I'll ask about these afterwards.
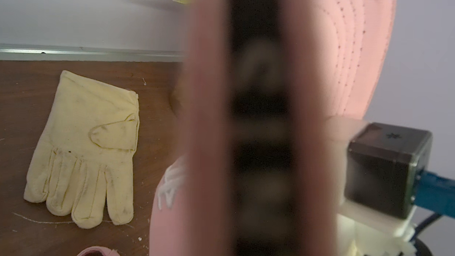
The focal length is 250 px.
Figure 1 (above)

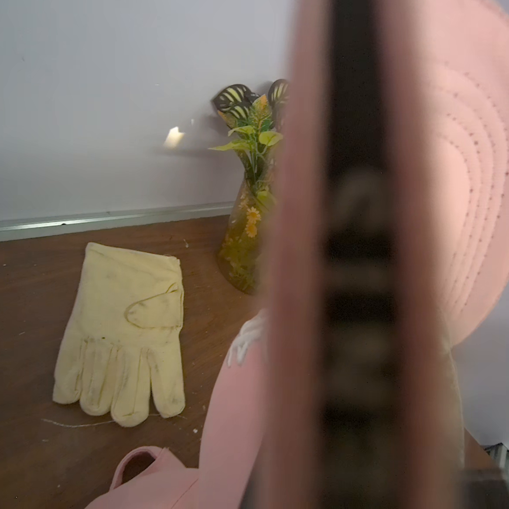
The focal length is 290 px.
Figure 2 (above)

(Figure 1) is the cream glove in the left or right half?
left
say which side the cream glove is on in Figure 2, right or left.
left
